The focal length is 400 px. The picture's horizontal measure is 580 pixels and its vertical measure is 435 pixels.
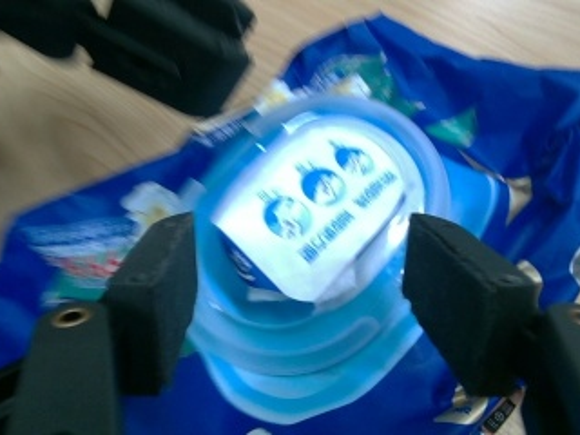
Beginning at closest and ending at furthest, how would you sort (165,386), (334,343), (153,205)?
(165,386), (334,343), (153,205)

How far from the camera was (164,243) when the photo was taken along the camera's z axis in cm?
7.7

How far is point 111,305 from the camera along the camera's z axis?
2.48 inches

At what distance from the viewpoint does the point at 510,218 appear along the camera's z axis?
0.130 m

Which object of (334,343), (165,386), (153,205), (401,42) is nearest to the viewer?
(165,386)

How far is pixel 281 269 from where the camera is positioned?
0.362 feet

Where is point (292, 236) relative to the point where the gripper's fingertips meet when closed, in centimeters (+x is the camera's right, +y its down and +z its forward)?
(-0.2, -0.1, 0.2)

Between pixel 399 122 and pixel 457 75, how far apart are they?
0.044 metres

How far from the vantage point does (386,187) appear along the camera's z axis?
0.126 meters

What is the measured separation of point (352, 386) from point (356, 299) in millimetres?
23

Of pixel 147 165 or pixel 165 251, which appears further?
pixel 147 165

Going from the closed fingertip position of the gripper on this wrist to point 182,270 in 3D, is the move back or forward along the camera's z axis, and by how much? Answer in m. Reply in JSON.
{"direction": "back", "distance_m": 0.033}

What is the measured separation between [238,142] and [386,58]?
0.080 m

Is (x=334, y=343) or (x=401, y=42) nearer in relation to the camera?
(x=334, y=343)

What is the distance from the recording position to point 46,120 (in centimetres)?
19.8

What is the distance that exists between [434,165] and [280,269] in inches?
2.44

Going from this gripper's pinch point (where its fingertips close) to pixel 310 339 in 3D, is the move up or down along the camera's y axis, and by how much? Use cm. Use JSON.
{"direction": "down", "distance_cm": 2.7}

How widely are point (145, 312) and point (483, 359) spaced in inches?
2.23

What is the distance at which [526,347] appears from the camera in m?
0.065

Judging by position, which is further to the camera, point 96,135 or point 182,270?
point 96,135

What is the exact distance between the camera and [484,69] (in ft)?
0.505

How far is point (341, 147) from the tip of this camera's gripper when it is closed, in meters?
0.039

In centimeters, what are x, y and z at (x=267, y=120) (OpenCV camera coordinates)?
(-0.8, -3.5, 14.2)

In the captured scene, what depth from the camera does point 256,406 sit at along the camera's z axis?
10.3 cm

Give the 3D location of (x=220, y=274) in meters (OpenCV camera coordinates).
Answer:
(-0.021, 0.017, 0.115)

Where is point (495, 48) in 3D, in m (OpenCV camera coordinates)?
(0.112, -0.092, 0.219)
